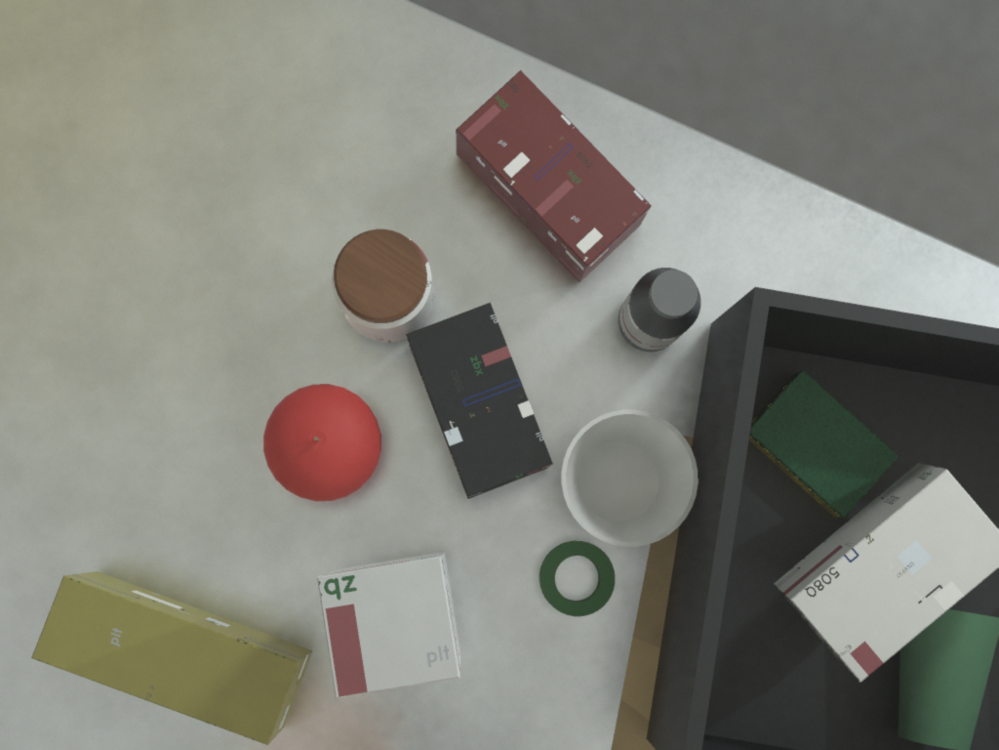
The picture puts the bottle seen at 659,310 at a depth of 0.977 m.
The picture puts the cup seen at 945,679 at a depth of 1.021 m.
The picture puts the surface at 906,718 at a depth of 1.036 m.
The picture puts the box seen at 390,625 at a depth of 0.885 m.
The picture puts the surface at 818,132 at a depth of 1.692 m.
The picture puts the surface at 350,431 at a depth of 1.024 m.
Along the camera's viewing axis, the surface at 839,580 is 0.969 m out.
